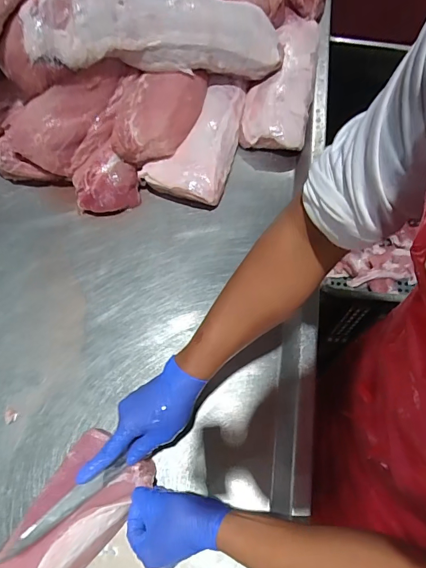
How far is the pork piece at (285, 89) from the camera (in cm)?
74.7
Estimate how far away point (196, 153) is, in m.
0.67
